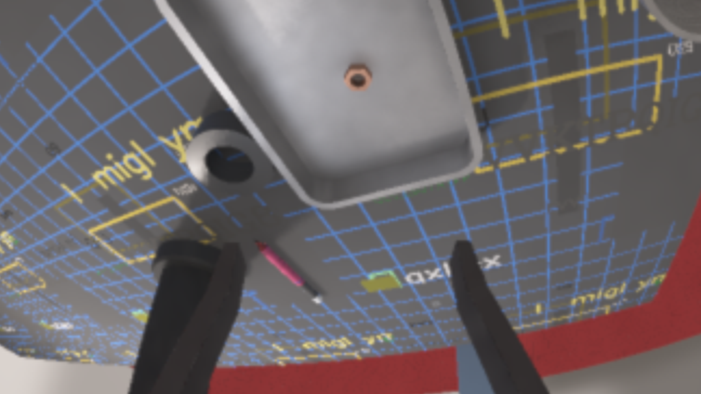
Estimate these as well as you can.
distance from fingertips to the roll of tape at pixel (x=223, y=167): 163mm
forward gap from the gripper tips along the tool axis to the pen at pixel (x=288, y=271): 130mm
the tray at pixel (x=323, y=20) separation from fingertips: 122mm
the nut at pixel (x=358, y=83) forward offset from the fingertips along the tool axis: 117mm
fingertip plane to the surface at (x=5, y=27): 132mm
fingertip-to-nut at pixel (x=358, y=83) lateral offset: 6mm right
